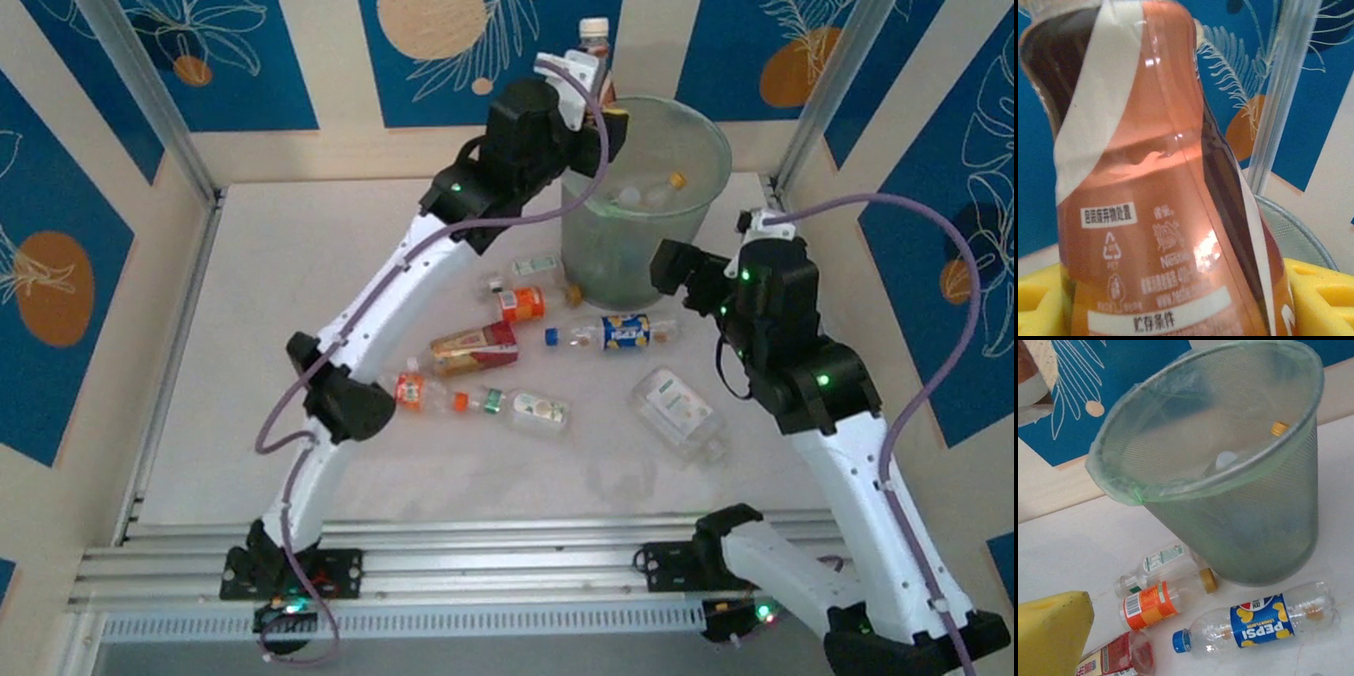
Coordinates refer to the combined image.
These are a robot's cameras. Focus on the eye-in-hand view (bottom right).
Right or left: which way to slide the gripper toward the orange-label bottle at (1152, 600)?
Left
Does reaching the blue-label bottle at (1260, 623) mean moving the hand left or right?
Right
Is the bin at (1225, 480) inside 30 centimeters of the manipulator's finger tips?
Yep
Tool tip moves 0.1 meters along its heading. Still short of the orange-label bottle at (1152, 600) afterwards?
Yep
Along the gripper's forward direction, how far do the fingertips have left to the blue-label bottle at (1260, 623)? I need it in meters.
0.182 meters
